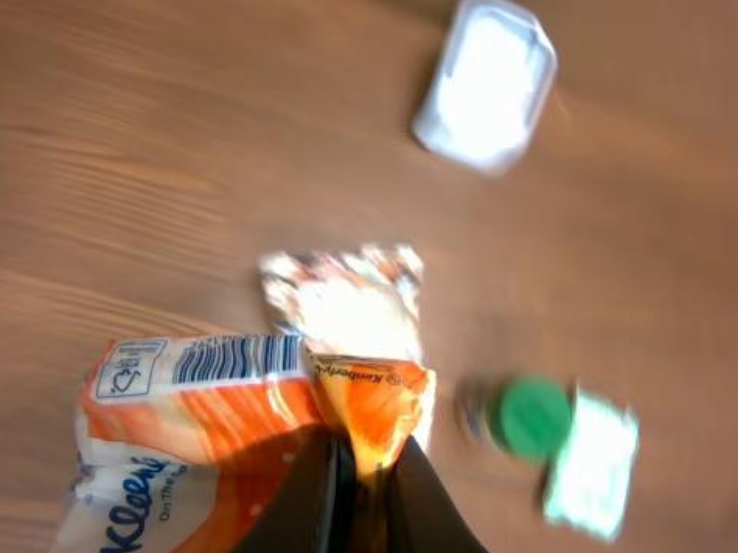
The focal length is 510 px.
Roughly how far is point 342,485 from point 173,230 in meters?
0.401

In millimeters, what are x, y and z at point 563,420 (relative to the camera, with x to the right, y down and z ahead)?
(158, 117, 413)

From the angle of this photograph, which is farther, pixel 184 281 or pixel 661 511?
pixel 661 511

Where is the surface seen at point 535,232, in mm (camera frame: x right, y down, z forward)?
(175, -47, 538)

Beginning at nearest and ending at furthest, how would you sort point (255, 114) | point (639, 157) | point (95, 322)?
1. point (95, 322)
2. point (255, 114)
3. point (639, 157)

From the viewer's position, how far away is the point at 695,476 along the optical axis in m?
0.538

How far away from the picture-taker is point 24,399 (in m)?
0.383

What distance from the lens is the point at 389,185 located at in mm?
501

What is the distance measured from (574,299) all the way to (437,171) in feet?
0.647

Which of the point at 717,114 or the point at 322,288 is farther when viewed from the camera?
the point at 717,114

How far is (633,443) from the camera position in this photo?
50.1cm

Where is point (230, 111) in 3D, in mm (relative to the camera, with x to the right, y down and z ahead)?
(-130, -155, 471)

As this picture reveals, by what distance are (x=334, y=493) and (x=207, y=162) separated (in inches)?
16.83

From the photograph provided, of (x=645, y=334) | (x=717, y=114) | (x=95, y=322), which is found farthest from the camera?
(x=717, y=114)

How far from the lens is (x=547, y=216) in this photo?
0.546 meters

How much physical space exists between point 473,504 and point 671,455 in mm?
235

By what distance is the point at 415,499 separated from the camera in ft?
0.221

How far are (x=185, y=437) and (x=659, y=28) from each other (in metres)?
0.761

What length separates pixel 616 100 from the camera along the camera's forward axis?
0.603 m

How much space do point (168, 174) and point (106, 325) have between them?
0.141 metres

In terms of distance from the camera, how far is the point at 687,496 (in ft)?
1.740

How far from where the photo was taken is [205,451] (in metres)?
0.099
